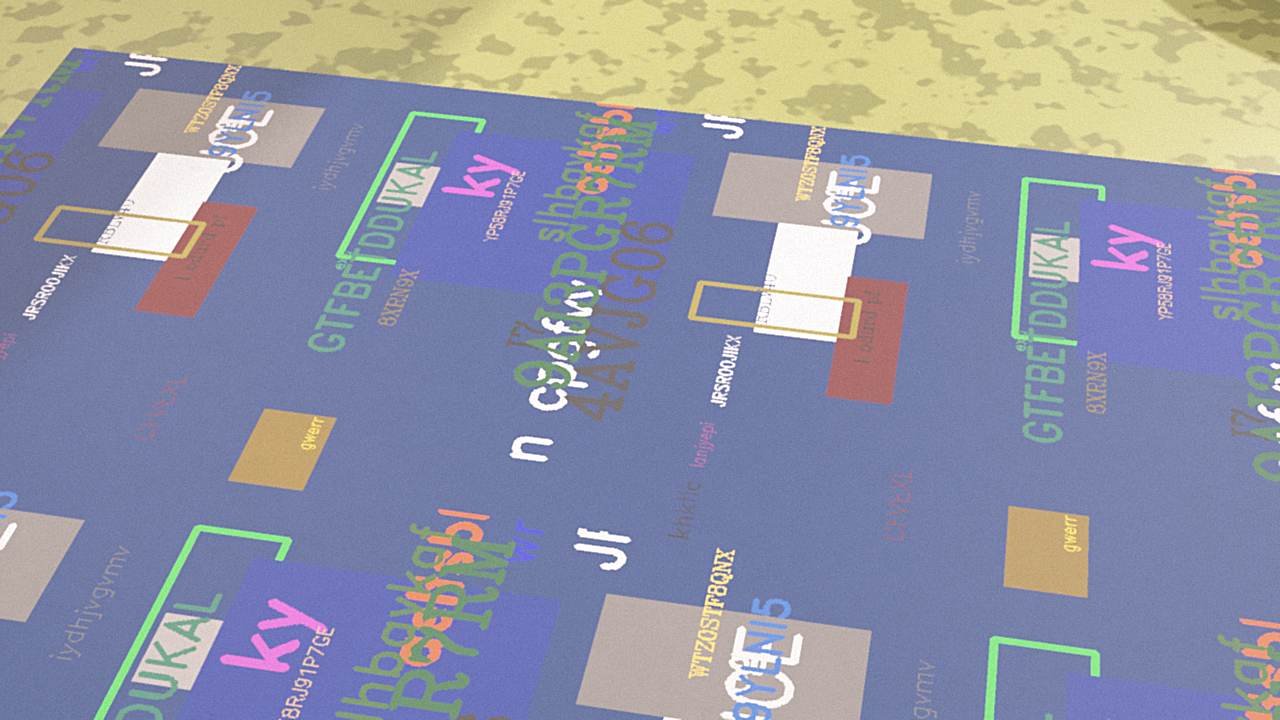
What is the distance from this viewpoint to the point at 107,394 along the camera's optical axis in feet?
0.805

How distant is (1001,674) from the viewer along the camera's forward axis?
0.211 metres

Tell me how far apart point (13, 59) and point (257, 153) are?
7.6 centimetres

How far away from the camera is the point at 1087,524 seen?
229 millimetres

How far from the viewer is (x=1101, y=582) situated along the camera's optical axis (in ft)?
0.726

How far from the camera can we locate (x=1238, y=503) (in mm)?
232

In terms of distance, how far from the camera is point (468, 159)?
0.287 metres

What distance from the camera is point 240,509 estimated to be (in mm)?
230

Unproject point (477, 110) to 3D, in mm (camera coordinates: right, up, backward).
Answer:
(-24, 37, -297)

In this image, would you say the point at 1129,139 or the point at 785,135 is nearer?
the point at 785,135

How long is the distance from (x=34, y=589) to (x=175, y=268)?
0.196 ft

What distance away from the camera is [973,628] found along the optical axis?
0.708ft

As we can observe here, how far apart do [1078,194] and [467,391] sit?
94 millimetres

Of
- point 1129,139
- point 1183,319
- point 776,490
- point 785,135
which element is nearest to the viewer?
point 776,490

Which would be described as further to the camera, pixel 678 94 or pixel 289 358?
pixel 678 94

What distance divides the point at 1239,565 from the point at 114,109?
0.570 ft

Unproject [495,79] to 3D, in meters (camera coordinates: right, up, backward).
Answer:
(-0.024, 0.047, -0.335)

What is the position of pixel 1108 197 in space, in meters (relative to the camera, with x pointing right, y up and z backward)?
(0.066, 0.023, -0.280)

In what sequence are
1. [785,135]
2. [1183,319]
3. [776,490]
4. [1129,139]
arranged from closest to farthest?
[776,490], [1183,319], [785,135], [1129,139]

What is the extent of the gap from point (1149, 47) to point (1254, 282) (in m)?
0.092

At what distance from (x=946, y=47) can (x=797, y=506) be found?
0.455ft

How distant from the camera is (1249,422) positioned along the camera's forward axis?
0.243m

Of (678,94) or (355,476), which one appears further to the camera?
(678,94)
